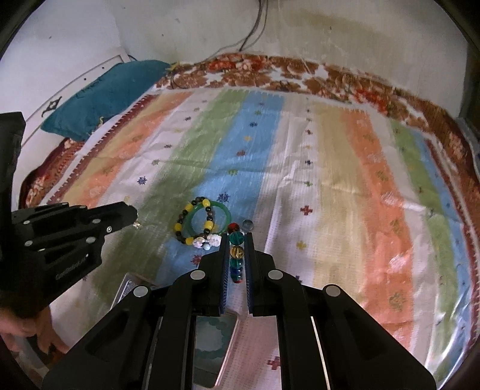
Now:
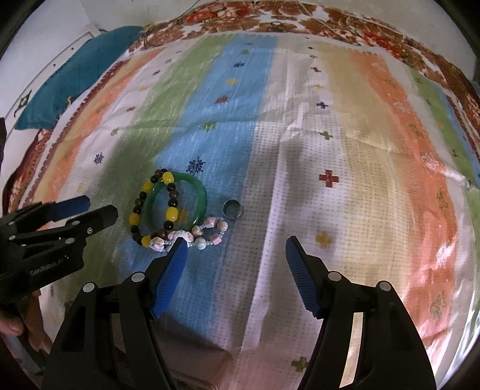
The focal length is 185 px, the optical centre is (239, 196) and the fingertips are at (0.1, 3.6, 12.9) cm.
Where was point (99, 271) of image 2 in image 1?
[143, 261]
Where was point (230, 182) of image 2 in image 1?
[246, 210]
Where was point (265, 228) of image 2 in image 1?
[266, 236]
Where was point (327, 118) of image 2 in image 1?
[310, 171]
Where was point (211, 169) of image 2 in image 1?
[234, 201]
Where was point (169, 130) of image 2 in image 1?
[203, 170]
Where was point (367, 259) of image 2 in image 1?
[330, 259]
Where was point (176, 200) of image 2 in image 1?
[211, 216]
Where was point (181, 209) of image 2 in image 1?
[214, 223]
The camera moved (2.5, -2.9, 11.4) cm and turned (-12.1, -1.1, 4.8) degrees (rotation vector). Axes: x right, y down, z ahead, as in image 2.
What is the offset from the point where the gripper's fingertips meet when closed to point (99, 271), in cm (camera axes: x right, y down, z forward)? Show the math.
Same point in image 1: (143, 261)
Lens distortion: too large to triangulate
Estimated depth ≈ 15.6 cm
Right of the camera ≈ -16.4 cm
Down from the camera ≈ 8.8 cm
Offset = (right, down, depth) − fingertips = (-16.4, 8.8, 15.6) − (0.1, 3.6, 12.9) = (-16.5, 5.2, 2.7) cm
Between the fingers? no
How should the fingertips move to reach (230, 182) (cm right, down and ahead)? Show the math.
Same point in image 1: (246, 210)
Lens distortion: small
With the camera's turn undone = (246, 210) rotated by (12.1, 1.1, -4.8) degrees = (249, 170)
Disparity in x = 249 − 230 = 19 px
Pixels from centre = 249 − 239 = 10 px
Depth = (focal length × move right − pixels from centre × move ahead) / disparity = (185 × 2.5 − 10 × 11.4) / 19 = (462.5 − 114) / 19 = 348.5 / 19 = 18.3 cm
Right of the camera = (x − centre x) × depth / focal length = (230 − 239) × 18.3 / 185 = -0.9 cm
Down from the camera = (y − centre y) × depth / focal length = (182 − 196) × 18.3 / 185 = -1.4 cm
Offset = (right, down, depth) − fingertips = (-0.9, -1.4, 18.3) − (0.1, 3.6, 12.9) = (-1.0, -5.0, 5.4) cm
Between the fingers? no
